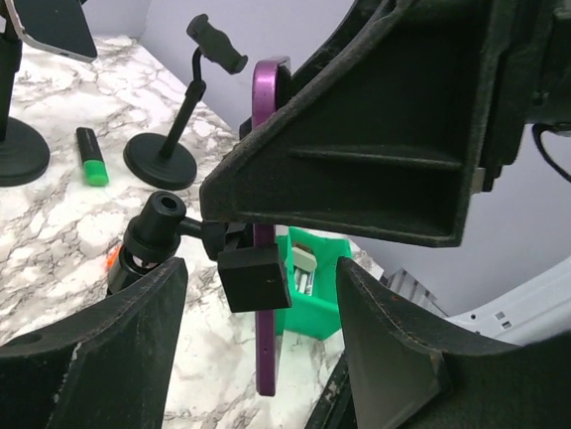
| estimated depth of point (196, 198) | 59 centimetres |
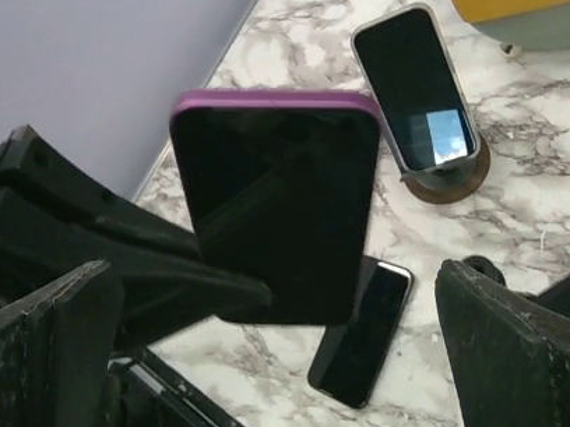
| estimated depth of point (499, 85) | 59 centimetres |
